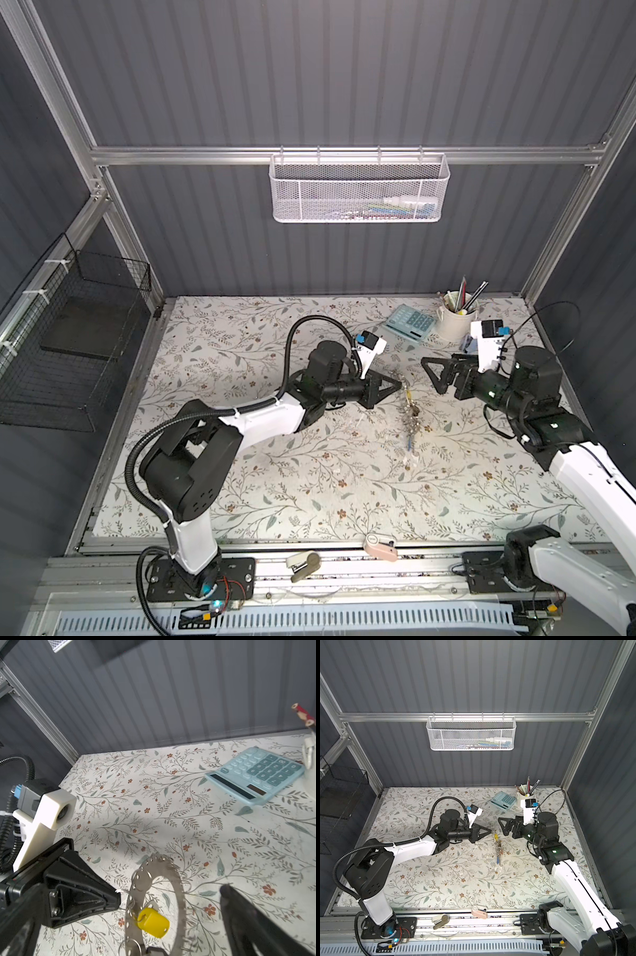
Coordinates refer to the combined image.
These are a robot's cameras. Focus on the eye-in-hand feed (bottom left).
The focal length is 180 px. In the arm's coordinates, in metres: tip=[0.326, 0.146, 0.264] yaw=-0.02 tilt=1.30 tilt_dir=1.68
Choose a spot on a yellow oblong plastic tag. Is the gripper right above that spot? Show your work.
Yellow oblong plastic tag: at (152, 919)
Spot straight below the gripper: (208, 953)
Offset right in the image ≈ -0.029 m
Offset up in the image ≈ 0.014 m
Image right, in the arm's axes = (cos(yaw), sin(yaw)) = (cos(-0.02), sin(-0.02)) = (1.000, -0.020)
Image up, in the arm's axes = (-sin(yaw), cos(yaw)) = (0.020, 1.000)
Move = offset right * image right + offset up * image up = -0.029 * (1.000, -0.020) + 0.014 * (0.020, 1.000) = (-0.029, 0.015) m
New position = tip + move = (0.326, 0.146) + (-0.029, 0.015) = (0.297, 0.161) m
Distance to move = sqrt((-0.029)^2 + 0.015^2) = 0.033 m
Lined up (within 0.02 m)? 0.033 >= 0.02, so no
